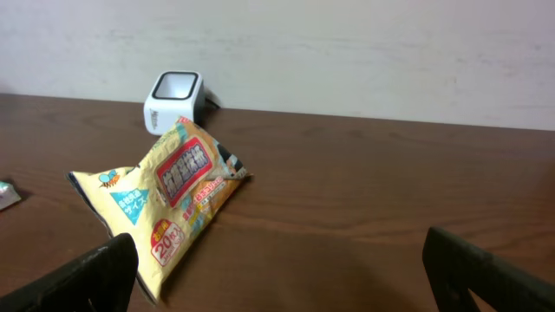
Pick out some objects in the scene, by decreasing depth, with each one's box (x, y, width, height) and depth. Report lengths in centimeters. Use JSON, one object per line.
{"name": "white square device", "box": [143, 71, 62, 64], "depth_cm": 50.3}
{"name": "yellow snack bag", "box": [68, 117, 180, 185], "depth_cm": 25.5}

